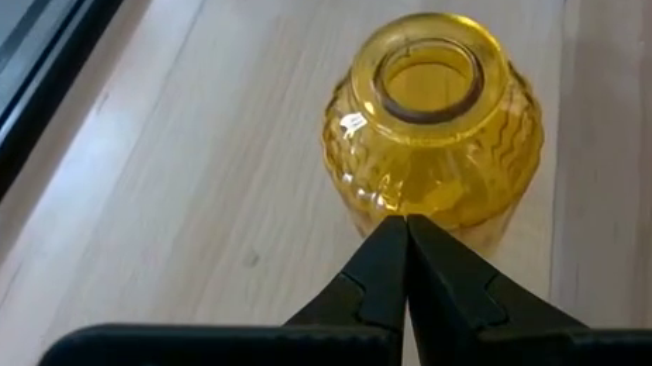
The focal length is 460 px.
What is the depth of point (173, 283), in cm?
19.3
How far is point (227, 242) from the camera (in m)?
0.20
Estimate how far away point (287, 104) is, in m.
0.22
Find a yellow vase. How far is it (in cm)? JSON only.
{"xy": [431, 137], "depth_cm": 11.2}
